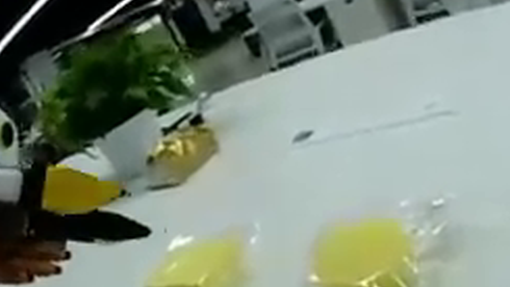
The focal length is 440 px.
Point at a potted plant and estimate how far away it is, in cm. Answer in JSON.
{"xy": [113, 88], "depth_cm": 90.1}
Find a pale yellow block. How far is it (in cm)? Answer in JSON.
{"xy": [363, 256], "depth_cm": 31.4}
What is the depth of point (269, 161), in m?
0.69
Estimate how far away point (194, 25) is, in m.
5.47
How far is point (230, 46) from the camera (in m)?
5.21
